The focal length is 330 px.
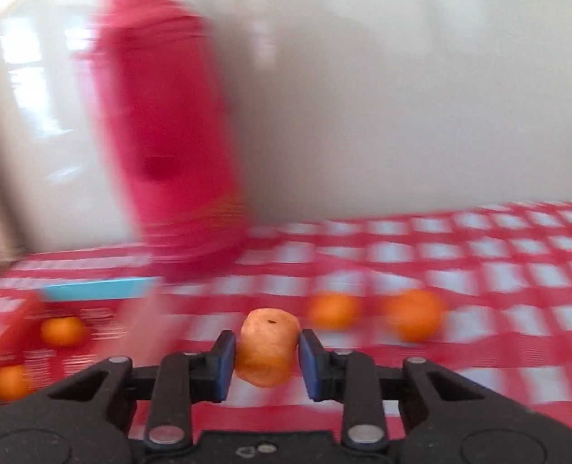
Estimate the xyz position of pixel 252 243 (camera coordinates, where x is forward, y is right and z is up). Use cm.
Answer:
(42.0, -4.2, -1.4)

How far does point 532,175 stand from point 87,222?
2.443ft

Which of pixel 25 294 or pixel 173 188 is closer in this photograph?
pixel 173 188

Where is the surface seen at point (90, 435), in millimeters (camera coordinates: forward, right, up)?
(46, -36, -37)

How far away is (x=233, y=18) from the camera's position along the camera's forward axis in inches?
14.68

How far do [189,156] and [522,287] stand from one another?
0.34m

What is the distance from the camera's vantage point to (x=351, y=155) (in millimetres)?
430

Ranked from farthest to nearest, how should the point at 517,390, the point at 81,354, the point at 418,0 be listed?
the point at 418,0, the point at 81,354, the point at 517,390

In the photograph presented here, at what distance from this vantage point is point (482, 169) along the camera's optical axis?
398mm

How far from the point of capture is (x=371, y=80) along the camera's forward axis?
38.2cm

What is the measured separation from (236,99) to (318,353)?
0.39 m

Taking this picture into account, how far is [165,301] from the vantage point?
1.117 ft

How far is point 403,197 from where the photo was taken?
17.29 inches

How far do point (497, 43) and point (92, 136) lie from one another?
61.8cm

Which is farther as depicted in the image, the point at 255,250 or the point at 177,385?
the point at 255,250

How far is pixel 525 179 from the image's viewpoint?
1.266 feet

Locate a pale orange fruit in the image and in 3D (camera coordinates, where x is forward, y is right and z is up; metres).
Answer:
[266, 347], at (0.121, -0.007, -0.043)

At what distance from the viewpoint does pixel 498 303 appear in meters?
0.24
